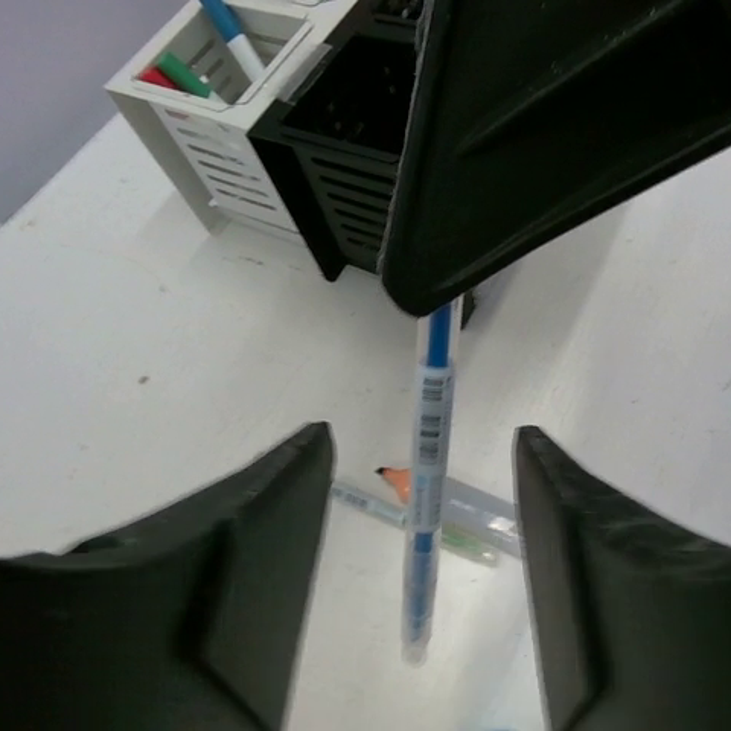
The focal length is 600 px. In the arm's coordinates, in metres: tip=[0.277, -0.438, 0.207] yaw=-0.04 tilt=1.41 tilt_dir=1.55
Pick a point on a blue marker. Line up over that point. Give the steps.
Blue marker: pixel (232, 37)
Spot straight below the gripper: (420, 438)
Gap right in the image ≈ -0.131 m
Gap up in the image ≈ 0.291 m
Image right, in the arm's axes = (cos(yaw), sin(yaw)) = (cos(-0.04), sin(-0.04)) = (0.999, -0.040)
Image up, in the arm's axes = (-sin(yaw), cos(yaw)) = (0.040, 0.999)
Move = gap right × image right + gap up × image up = -0.131 × (0.999, -0.040) + 0.291 × (0.040, 0.999) = (-0.119, 0.296) m
Goal = tip + move = (0.277, -0.438) + (-0.119, 0.296) = (0.158, -0.142) m
Distance to move = √((-0.119)² + 0.296²) = 0.319 m
Lined up to begin with (within 0.02 m)? 0.319 ≥ 0.02, so no
